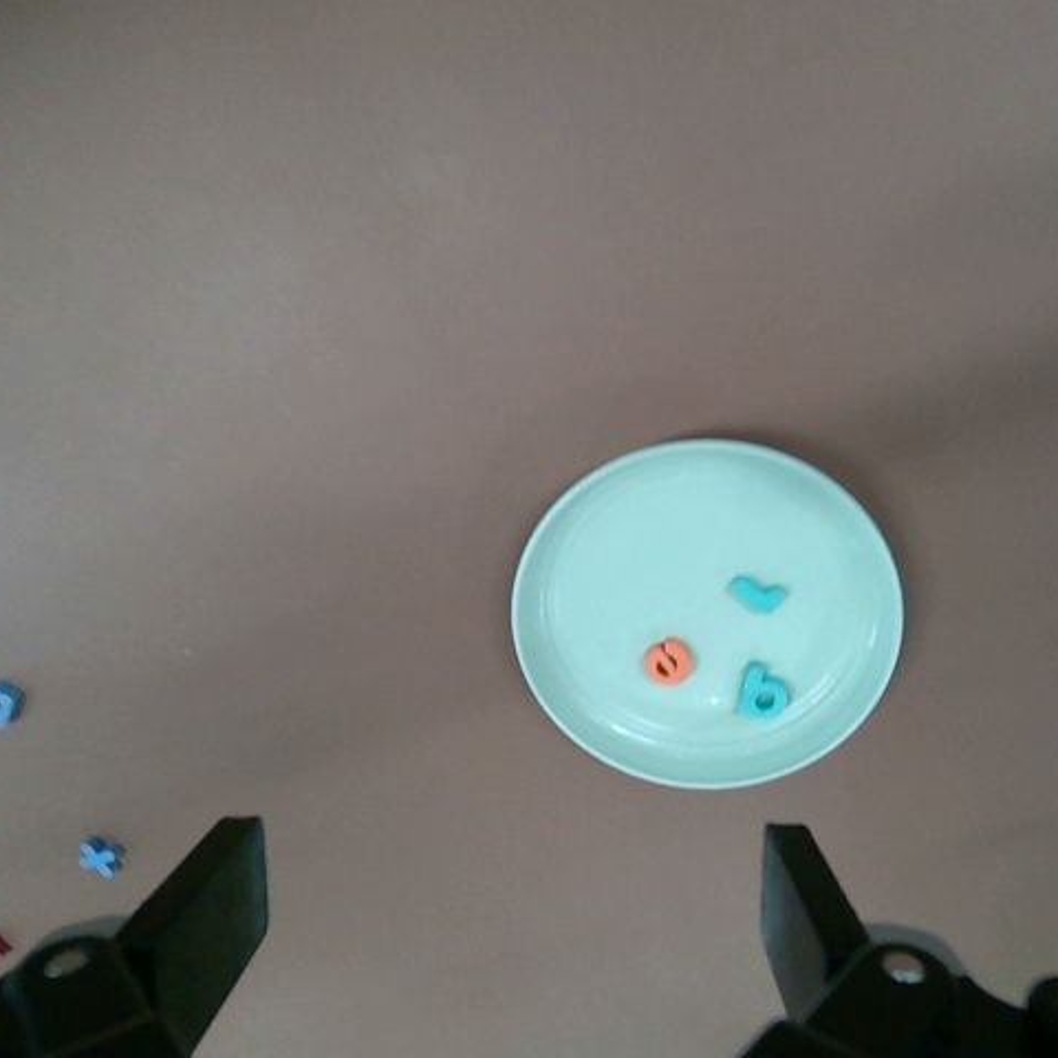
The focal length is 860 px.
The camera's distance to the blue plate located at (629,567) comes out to 454 mm.
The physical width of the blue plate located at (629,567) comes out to 198 mm.
